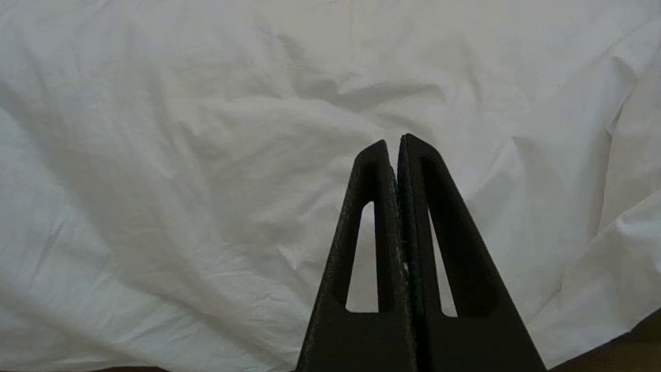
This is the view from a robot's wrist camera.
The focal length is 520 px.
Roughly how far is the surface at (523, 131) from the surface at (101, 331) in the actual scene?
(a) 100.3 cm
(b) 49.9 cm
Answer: (b) 49.9 cm
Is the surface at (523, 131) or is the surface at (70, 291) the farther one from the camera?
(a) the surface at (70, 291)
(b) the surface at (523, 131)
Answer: (a) the surface at (70, 291)
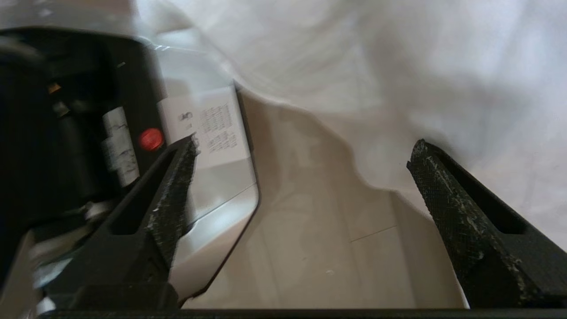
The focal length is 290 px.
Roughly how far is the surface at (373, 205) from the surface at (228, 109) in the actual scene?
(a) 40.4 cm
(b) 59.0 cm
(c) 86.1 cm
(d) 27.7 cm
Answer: (a) 40.4 cm
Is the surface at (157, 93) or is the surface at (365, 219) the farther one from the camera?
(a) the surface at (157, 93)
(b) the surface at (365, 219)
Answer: (b) the surface at (365, 219)
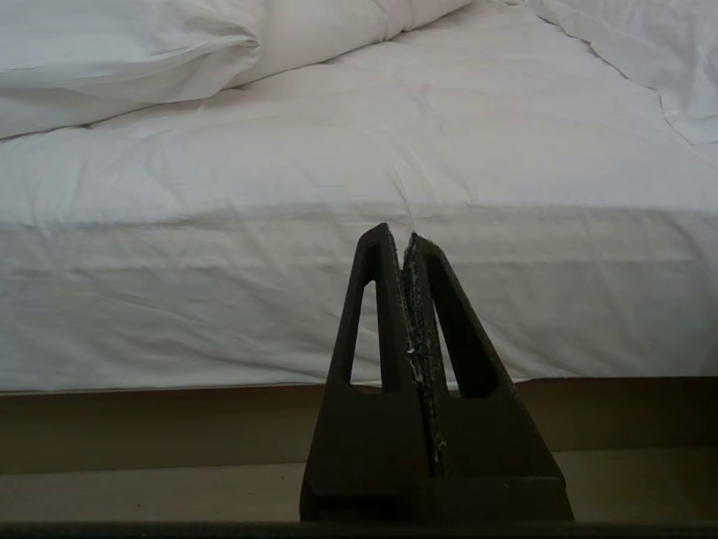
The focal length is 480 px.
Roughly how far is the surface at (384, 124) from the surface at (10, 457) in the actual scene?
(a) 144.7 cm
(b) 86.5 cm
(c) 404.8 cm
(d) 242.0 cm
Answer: (b) 86.5 cm
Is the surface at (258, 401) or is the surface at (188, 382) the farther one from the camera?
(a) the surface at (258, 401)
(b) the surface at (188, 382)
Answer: (a) the surface at (258, 401)
